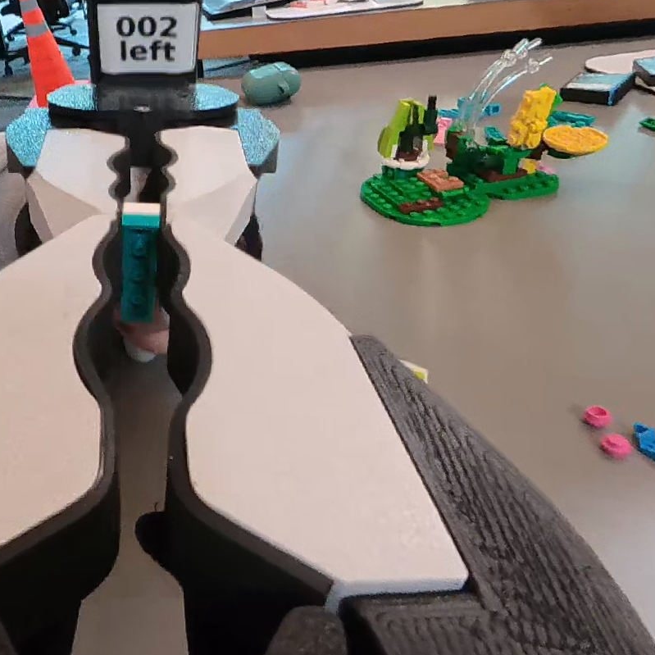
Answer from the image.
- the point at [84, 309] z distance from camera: 93 millimetres
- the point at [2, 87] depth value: 3723 millimetres
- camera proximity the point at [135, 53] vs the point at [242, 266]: The point at [242, 266]
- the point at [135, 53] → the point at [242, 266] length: 181 millimetres
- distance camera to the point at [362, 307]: 322 millimetres
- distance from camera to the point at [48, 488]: 69 millimetres
